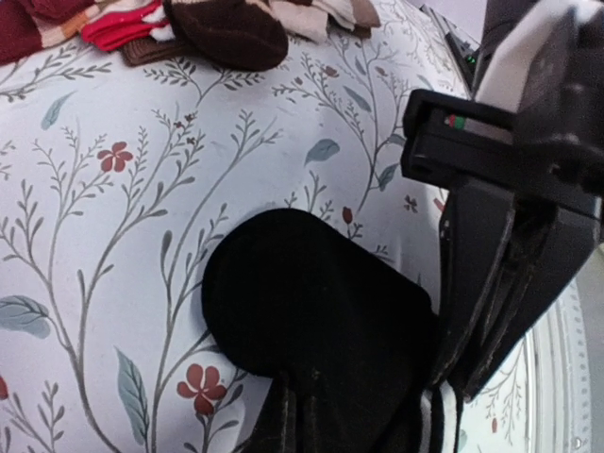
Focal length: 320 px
Can you tell how far the floral worktop located at column 113, row 245 is from the camera in cm?
9 centimetres.
What's the depth of the socks located at column 302, row 302 in this frame in cm?
11 centimetres.
How far do you reckon the floral worktop located at column 113, row 245 is from the socks located at column 302, row 302 in cm?
7 centimetres.
Say which is nearer to the lens: the spot at column 307, row 145 or the spot at column 217, row 387.
The spot at column 217, row 387.
checking depth order, the spot at column 557, row 282 or the spot at column 411, row 244 nearer the camera?
The spot at column 557, row 282.
